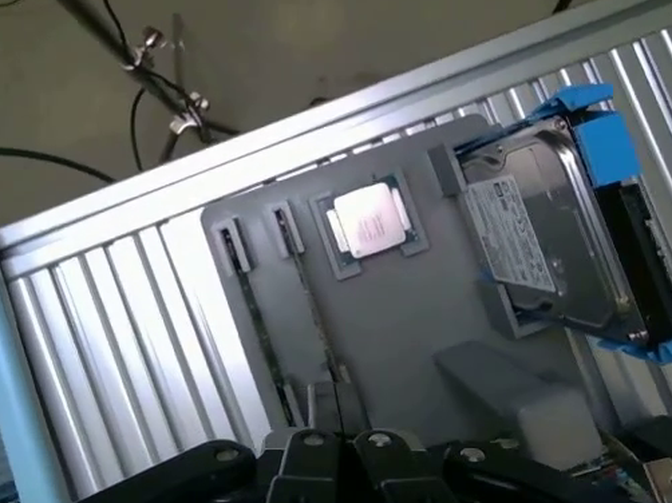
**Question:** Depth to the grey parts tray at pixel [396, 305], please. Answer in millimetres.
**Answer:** About 352 millimetres.

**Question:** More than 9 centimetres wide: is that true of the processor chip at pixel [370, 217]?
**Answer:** no

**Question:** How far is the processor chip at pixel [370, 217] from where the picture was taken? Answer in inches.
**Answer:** The processor chip at pixel [370, 217] sits about 13.5 inches away.

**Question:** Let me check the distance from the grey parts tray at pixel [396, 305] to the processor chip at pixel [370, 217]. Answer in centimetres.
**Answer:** Around 6.3 centimetres, point to point.

